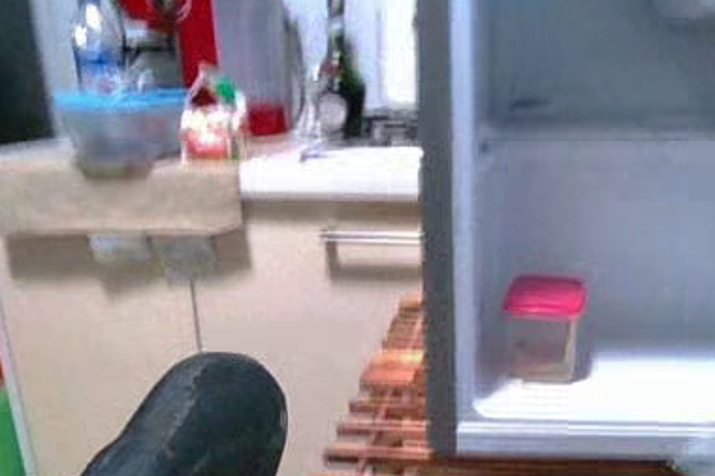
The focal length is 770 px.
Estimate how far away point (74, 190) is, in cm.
94.7
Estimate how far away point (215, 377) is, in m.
0.090
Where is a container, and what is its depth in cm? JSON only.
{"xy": [546, 305], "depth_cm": 59.9}
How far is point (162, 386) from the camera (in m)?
0.088
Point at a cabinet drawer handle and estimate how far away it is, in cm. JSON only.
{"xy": [332, 238], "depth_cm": 94.5}
